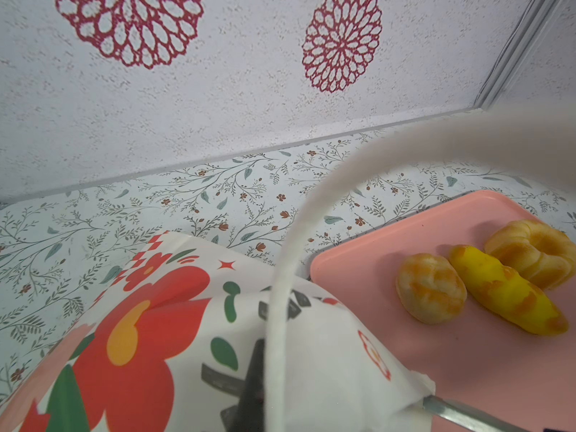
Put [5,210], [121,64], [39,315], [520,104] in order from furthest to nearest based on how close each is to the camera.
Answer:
[520,104]
[5,210]
[121,64]
[39,315]

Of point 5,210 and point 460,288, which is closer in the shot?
point 460,288

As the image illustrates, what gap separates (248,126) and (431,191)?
387 mm

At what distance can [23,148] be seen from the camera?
405 millimetres

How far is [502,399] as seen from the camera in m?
0.268

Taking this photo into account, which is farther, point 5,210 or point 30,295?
point 5,210

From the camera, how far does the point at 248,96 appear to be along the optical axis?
49.1cm

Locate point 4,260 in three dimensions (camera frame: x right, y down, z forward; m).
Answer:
(-0.439, 0.065, 0.344)

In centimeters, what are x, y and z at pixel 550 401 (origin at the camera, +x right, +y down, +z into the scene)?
(26.8, 17.7, 27.0)

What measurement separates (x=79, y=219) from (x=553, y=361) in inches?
26.94

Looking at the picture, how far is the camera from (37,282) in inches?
12.80

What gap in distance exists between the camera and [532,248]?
1.104 feet

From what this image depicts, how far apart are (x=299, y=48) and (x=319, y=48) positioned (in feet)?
0.140

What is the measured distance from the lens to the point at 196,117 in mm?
480

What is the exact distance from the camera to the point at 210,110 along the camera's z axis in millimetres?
482

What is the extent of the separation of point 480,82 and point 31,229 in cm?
105.8

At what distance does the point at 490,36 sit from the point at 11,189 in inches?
42.68

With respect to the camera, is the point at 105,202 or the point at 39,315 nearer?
the point at 39,315

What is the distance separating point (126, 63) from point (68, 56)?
0.078 metres

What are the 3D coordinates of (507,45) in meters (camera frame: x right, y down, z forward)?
(0.530, -0.386, 0.624)

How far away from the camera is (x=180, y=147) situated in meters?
0.508

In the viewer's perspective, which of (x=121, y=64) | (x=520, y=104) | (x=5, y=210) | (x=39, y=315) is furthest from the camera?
(x=520, y=104)

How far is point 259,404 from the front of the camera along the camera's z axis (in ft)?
0.213
